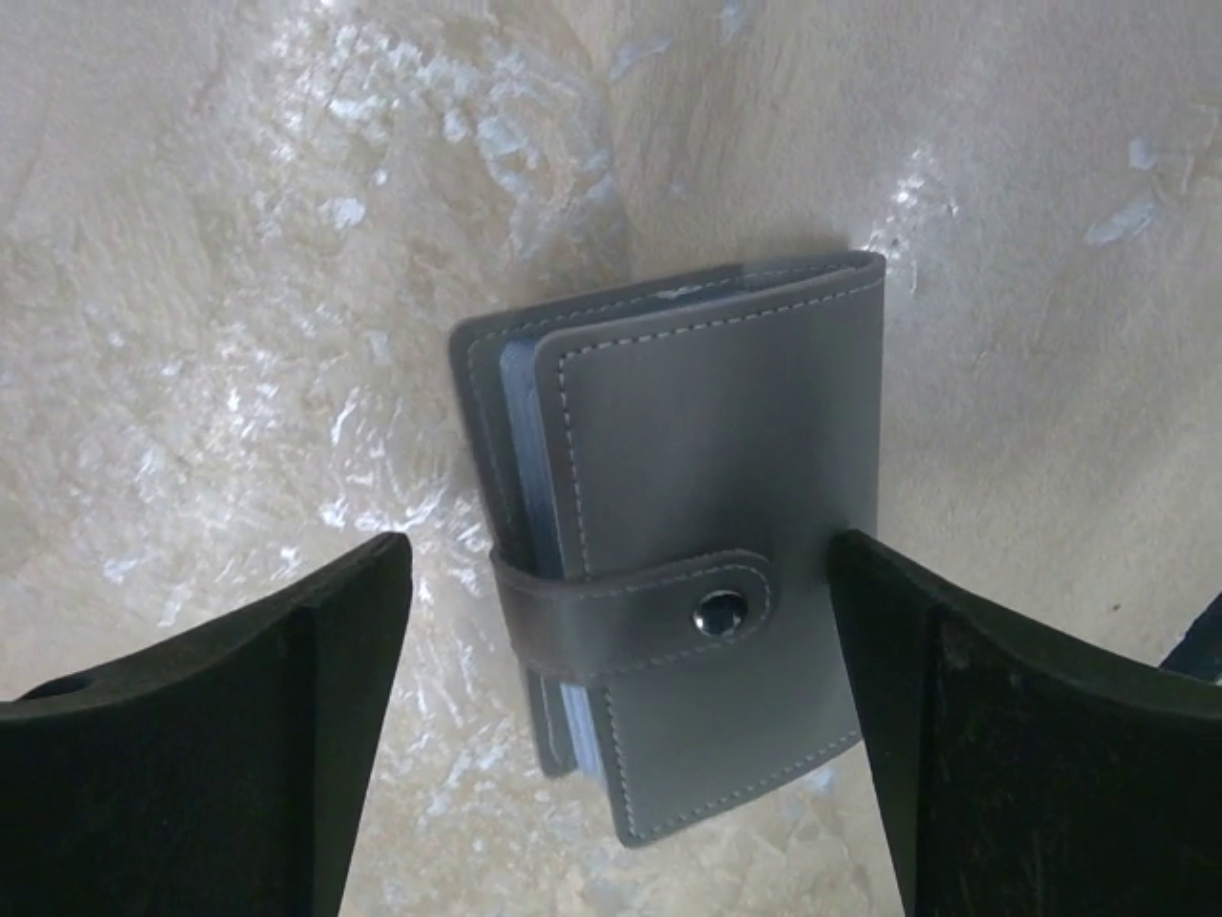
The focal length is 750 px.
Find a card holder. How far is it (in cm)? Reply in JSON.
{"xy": [673, 434], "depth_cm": 12.2}
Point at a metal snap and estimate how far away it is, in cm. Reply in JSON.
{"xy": [718, 616], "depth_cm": 13.5}
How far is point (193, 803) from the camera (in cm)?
7.5
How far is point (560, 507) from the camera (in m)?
0.120
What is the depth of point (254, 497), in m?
0.163
